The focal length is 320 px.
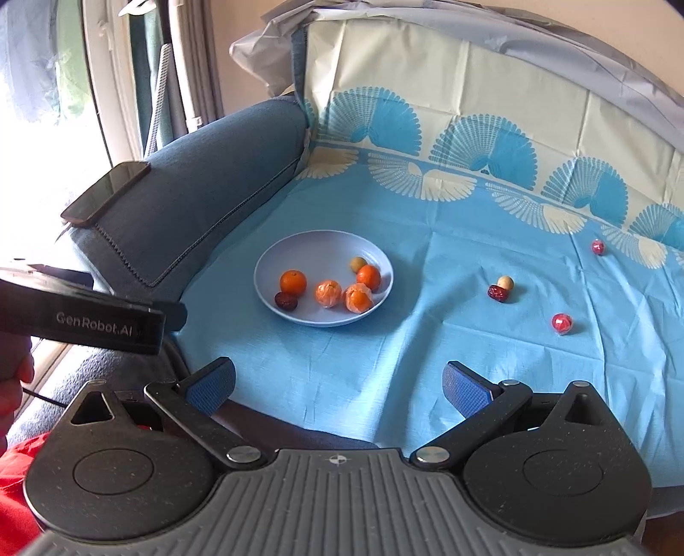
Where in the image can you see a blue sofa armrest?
[205, 197]

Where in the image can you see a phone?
[107,193]

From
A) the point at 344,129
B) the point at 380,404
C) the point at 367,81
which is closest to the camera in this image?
the point at 380,404

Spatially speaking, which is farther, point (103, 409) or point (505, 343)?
point (505, 343)

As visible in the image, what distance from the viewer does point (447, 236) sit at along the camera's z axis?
21.86 inches

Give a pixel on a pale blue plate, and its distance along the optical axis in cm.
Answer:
(299, 257), 49.3 cm

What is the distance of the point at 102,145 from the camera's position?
0.86 m

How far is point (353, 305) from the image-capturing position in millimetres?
403

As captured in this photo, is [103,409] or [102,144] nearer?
[103,409]

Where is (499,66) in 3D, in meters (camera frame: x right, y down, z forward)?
(0.365, -0.504, 0.535)

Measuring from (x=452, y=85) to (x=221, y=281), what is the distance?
2.129ft

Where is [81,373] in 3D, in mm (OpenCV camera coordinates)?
(-274, 92, 249)

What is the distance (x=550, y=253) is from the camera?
0.52 meters

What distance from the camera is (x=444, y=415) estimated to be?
1.037 feet

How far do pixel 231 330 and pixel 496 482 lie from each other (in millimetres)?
389

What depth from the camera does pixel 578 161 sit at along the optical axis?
0.57 meters

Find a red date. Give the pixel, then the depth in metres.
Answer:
(285, 300), 0.415 metres

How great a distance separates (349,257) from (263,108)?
467 millimetres

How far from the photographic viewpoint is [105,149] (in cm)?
87.2

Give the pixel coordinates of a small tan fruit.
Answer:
(357, 264)

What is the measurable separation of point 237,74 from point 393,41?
0.62m

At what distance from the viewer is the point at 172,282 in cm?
41.1
